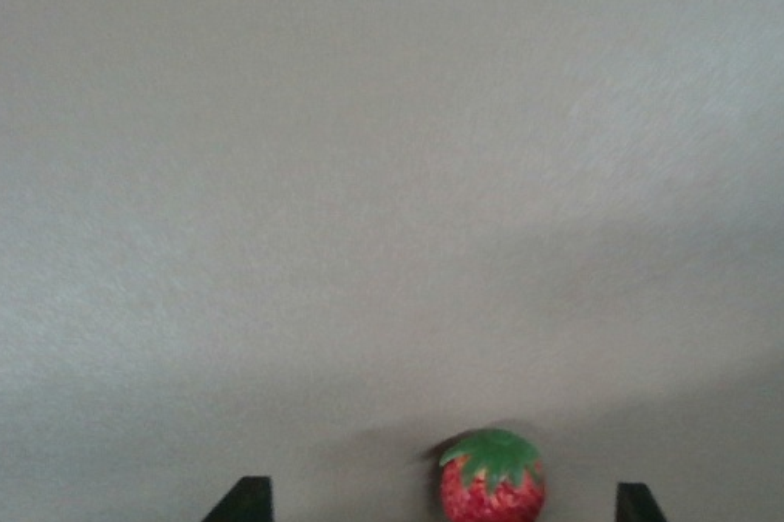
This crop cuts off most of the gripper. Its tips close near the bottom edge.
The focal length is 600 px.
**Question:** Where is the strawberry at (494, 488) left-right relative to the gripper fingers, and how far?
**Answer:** right 0.5 inches

